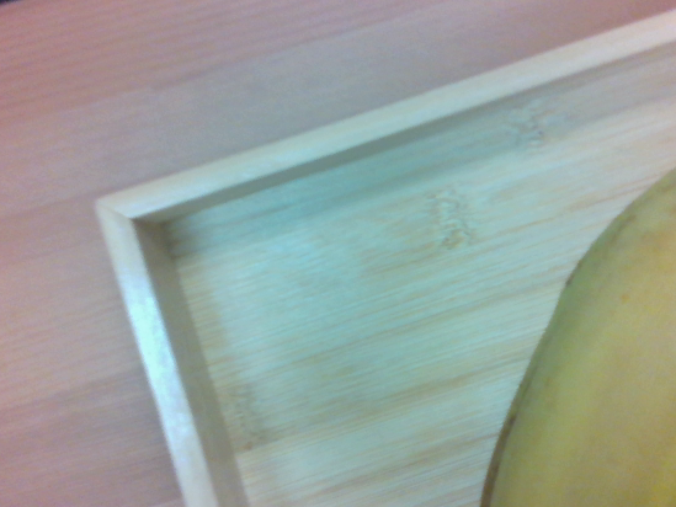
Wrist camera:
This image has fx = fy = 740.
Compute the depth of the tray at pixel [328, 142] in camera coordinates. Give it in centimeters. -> 19.3 centimeters
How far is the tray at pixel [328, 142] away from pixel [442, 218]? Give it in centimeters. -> 4.7 centimeters
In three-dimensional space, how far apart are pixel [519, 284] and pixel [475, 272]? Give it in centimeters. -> 1.3 centimeters
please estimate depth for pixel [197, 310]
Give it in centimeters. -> 21.8 centimeters
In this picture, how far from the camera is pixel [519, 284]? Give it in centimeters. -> 21.8 centimeters
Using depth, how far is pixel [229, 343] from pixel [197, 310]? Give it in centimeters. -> 1.3 centimeters
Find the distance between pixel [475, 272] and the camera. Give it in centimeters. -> 21.8 centimeters
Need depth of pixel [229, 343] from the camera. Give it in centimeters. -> 21.7 centimeters
